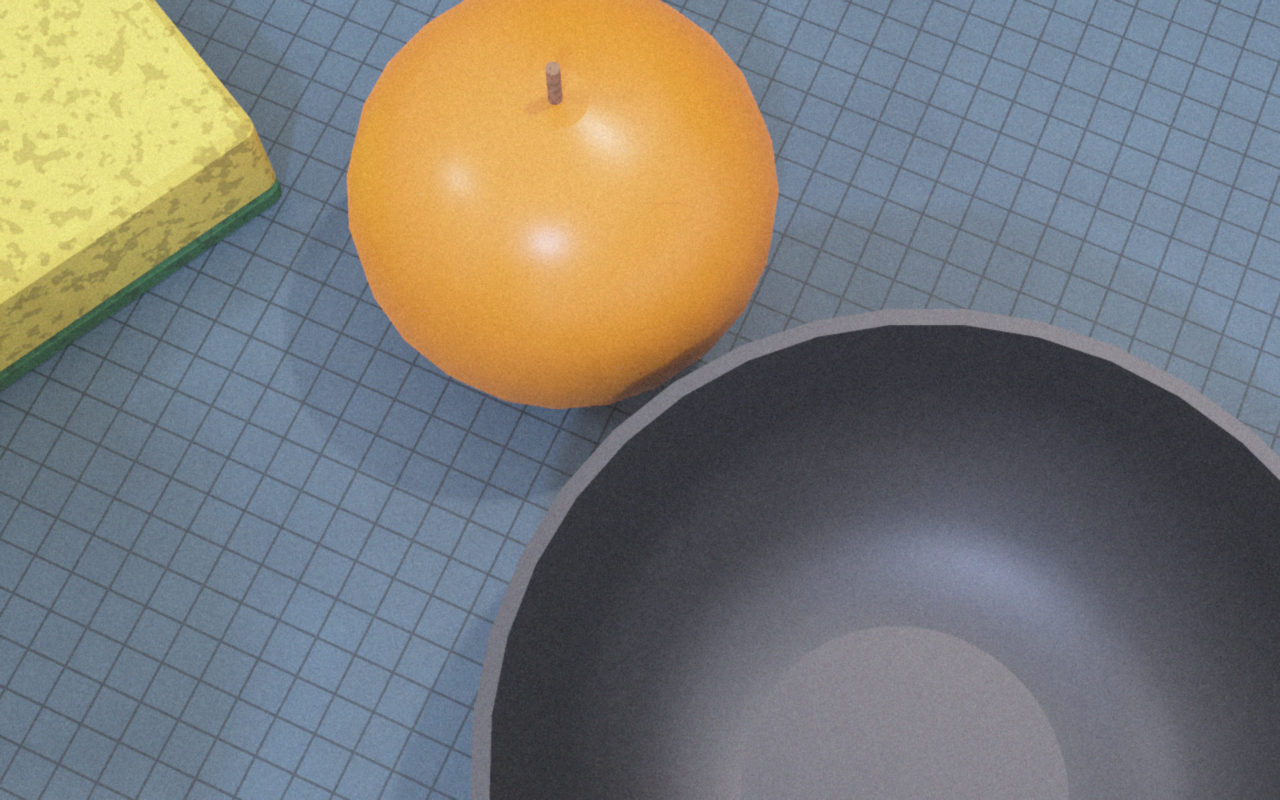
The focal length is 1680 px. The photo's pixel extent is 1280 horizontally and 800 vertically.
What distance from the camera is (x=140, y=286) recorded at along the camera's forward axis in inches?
13.80

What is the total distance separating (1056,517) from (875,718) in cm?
5.2

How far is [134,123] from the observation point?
0.332m

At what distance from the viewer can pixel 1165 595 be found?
31.5cm

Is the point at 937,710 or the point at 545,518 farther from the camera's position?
the point at 937,710

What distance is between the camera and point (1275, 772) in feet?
0.981

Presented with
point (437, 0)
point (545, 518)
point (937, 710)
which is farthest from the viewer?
point (437, 0)

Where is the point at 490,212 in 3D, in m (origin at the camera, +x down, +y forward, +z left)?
(-0.032, 0.284, 0.025)

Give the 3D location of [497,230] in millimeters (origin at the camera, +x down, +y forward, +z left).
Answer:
(-29, 284, 24)

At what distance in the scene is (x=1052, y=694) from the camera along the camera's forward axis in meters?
0.324

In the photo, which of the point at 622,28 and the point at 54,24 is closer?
the point at 622,28

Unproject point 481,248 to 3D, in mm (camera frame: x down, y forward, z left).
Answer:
(-26, 286, 27)

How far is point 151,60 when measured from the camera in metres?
0.336

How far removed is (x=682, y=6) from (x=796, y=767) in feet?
0.558

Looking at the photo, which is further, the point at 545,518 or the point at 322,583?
the point at 322,583

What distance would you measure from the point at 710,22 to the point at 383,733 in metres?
0.171

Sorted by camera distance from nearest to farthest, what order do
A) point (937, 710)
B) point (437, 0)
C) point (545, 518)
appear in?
point (545, 518)
point (937, 710)
point (437, 0)

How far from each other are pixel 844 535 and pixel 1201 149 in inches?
4.83

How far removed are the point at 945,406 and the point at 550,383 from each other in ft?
0.244

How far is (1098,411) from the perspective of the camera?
304mm

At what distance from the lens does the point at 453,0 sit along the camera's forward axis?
14.89 inches

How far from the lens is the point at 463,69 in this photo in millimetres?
290

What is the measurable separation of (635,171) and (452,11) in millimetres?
51
